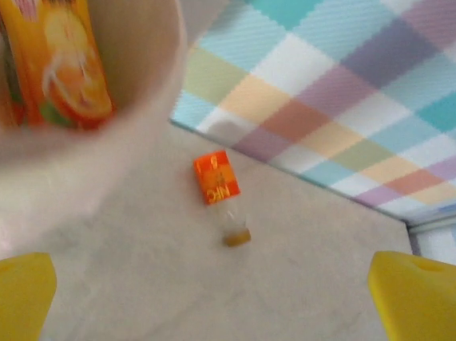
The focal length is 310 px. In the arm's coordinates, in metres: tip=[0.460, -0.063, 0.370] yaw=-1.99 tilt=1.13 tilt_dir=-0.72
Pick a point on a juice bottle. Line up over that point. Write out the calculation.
Juice bottle: pixel (57, 46)
Going straight down, the gripper lands at: (38, 333)
Error right in the image ≈ -0.065 m (as if seen from straight overhead; perspective puts the point's pixel right of the landing spot)
Error up in the image ≈ 0.150 m
Image right, in the arm's axes = (cos(yaw), sin(yaw)) = (cos(-1.99), sin(-1.99)) = (-0.407, -0.913)
Image up, in the arm's axes = (-sin(yaw), cos(yaw)) = (0.913, -0.407)
Move = error right × image right + error up × image up = -0.065 × (-0.407, -0.913) + 0.150 × (0.913, -0.407) = (0.163, -0.002) m
Goal = tip + move = (0.460, -0.063) + (0.163, -0.002) = (0.623, -0.065) m
Length of the move = √(0.163² + (-0.002)²) = 0.163 m
Already lined up (within 0.02 m)? 0.163 ≥ 0.02, so no
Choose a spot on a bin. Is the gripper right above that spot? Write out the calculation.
Bin: pixel (145, 46)
Going straight down, the gripper lands at: (38, 333)
Error right in the image ≈ -0.009 m (as if seen from straight overhead; perspective puts the point's pixel right of the landing spot)
Error up in the image ≈ 0.179 m
Image right, in the arm's axes = (cos(yaw), sin(yaw)) = (cos(-1.99), sin(-1.99)) = (-0.407, -0.913)
Image up, in the arm's axes = (-sin(yaw), cos(yaw)) = (0.913, -0.407)
Move = error right × image right + error up × image up = -0.009 × (-0.407, -0.913) + 0.179 × (0.913, -0.407) = (0.167, -0.065) m
Goal = tip + move = (0.460, -0.063) + (0.167, -0.065) = (0.627, -0.128) m
Length of the move = √(0.167² + (-0.065)²) = 0.179 m
Lined up (within 0.02 m)? 0.179 ≥ 0.02, so no
